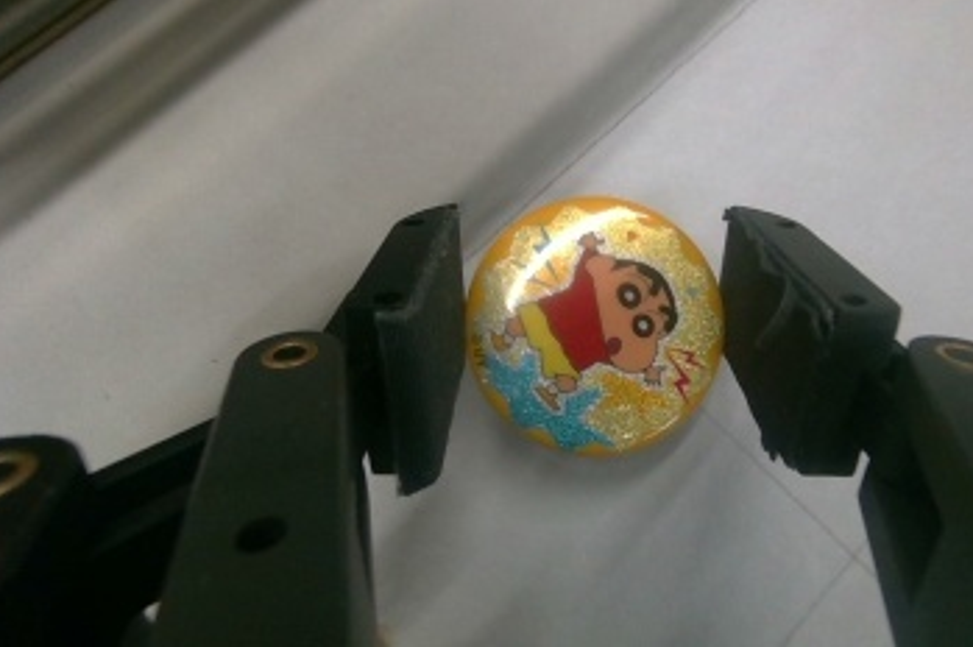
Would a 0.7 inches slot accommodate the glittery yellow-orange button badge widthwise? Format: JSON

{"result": false}

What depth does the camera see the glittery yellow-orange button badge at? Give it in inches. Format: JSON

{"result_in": 3.6}

